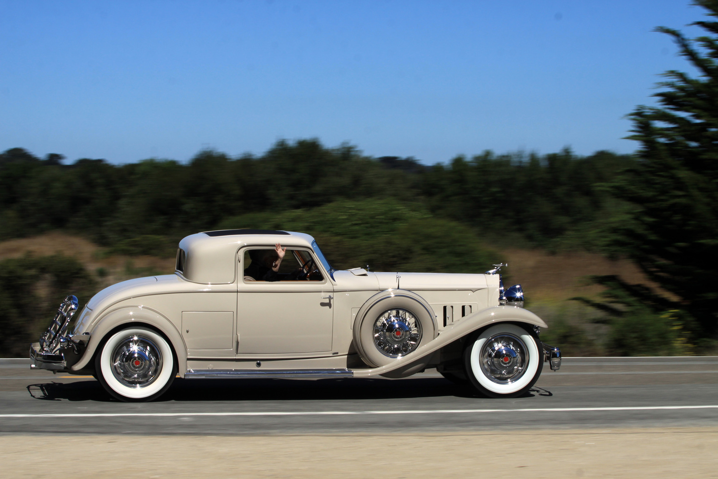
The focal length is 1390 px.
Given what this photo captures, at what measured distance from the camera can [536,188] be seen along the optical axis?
55.8 meters

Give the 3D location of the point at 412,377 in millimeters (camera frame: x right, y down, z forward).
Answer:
(663, 1721, 17422)

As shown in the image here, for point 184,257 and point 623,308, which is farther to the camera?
point 623,308

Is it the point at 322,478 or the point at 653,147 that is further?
the point at 653,147

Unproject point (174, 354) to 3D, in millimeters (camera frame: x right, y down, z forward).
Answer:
(-1822, 1138, 13766)

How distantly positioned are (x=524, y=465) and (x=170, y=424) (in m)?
3.64

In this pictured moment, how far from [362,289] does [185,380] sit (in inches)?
119

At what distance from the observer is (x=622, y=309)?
91.7 feet

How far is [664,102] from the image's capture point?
91.4 ft

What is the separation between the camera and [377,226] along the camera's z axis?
32562mm

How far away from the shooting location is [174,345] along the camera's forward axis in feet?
44.7

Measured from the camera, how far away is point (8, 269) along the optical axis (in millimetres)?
22734

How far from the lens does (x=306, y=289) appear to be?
46.4 feet

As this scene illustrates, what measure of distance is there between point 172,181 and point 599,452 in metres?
35.3

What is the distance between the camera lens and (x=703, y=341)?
24.5 metres

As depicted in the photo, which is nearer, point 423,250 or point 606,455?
point 606,455

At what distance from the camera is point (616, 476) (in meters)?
9.50

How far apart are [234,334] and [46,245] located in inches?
1180

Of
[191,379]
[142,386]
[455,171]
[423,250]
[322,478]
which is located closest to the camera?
[322,478]

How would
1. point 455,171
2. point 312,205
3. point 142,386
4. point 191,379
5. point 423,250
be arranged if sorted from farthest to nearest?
point 455,171, point 312,205, point 423,250, point 191,379, point 142,386

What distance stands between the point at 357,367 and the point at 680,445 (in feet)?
13.8

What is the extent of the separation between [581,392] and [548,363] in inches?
167

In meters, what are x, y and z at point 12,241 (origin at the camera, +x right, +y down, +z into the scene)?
(-11.44, 0.07, 46.00)
